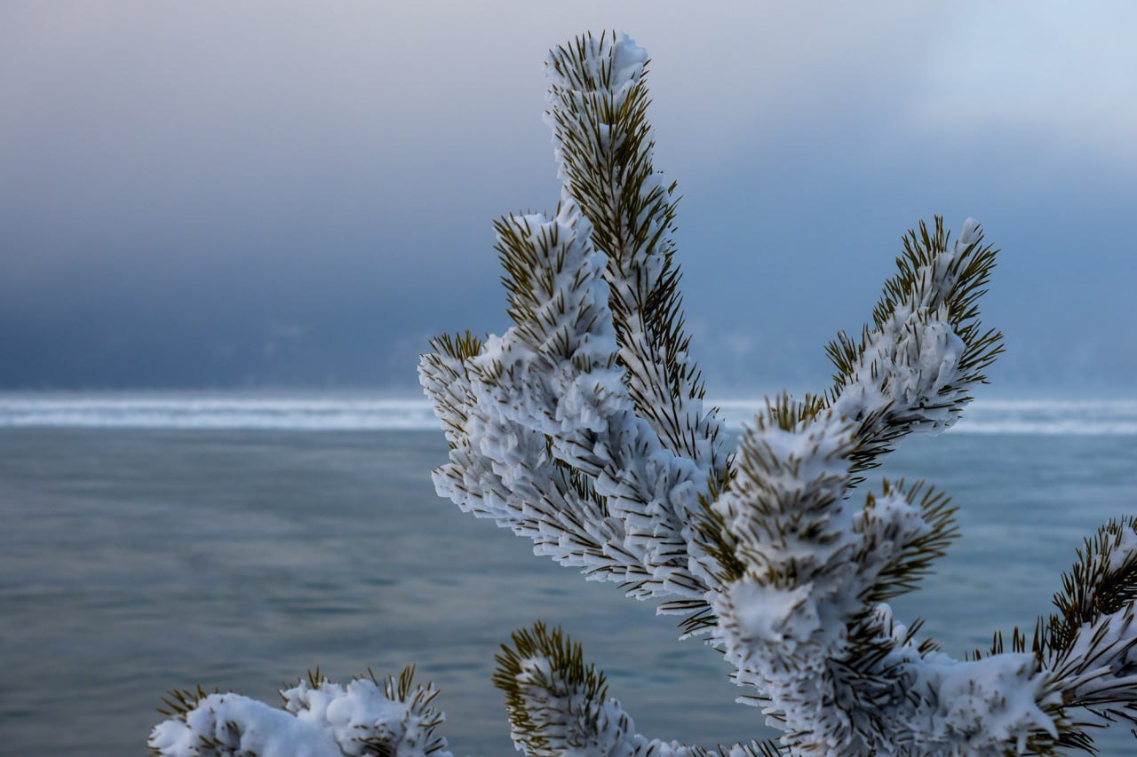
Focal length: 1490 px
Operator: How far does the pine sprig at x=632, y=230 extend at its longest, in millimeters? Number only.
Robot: 282
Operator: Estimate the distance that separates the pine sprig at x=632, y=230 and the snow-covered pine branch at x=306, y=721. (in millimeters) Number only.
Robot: 367
